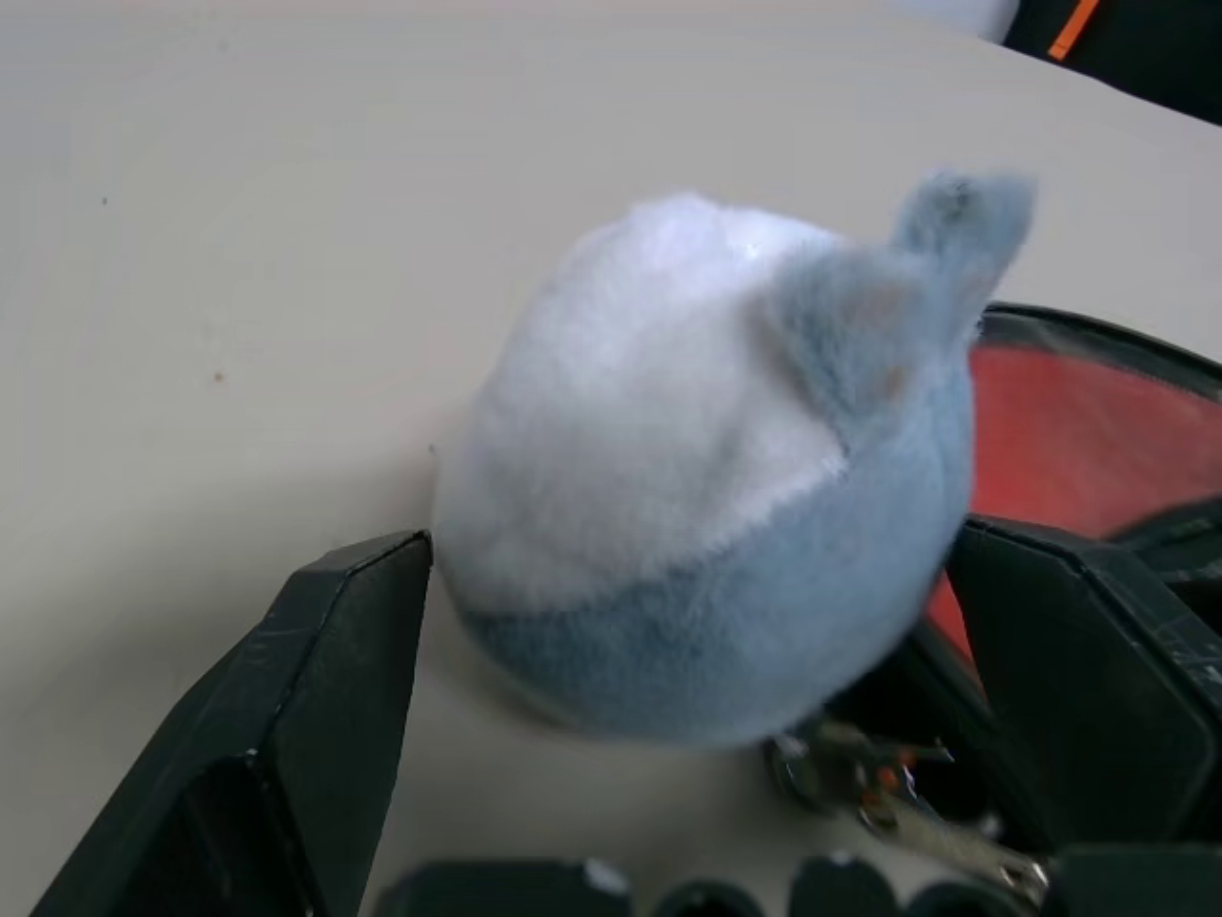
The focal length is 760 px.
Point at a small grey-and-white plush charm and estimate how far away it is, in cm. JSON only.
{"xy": [715, 526], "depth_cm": 7.0}
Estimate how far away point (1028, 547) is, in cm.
8.3
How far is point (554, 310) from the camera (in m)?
0.09
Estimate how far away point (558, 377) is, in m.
0.08
